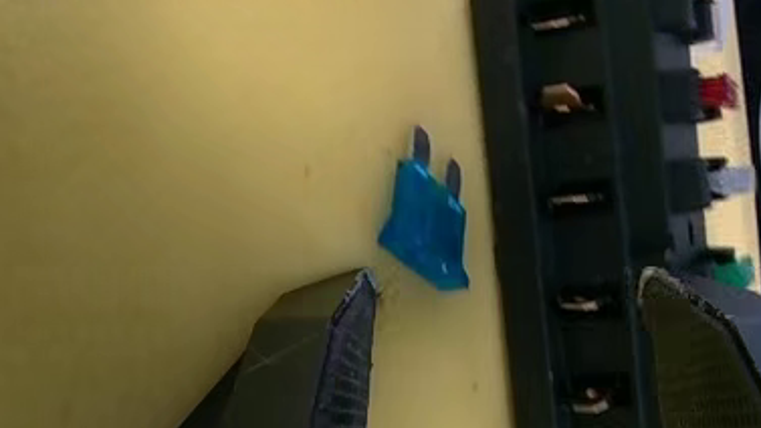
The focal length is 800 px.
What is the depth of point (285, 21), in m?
0.094
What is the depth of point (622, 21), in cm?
13.0
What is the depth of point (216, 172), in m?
0.083
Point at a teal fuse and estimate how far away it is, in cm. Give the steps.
Location: (422, 223)
Edge pixels: (416, 126), (424, 279)
Apparent size = √((424 - 416)² + (279 - 126)²) = 153 px
True size ≈ 2.3 cm
Distance from the camera = focal length × true size / apparent size = 800 × 2.3 / 153 = 12.0 cm
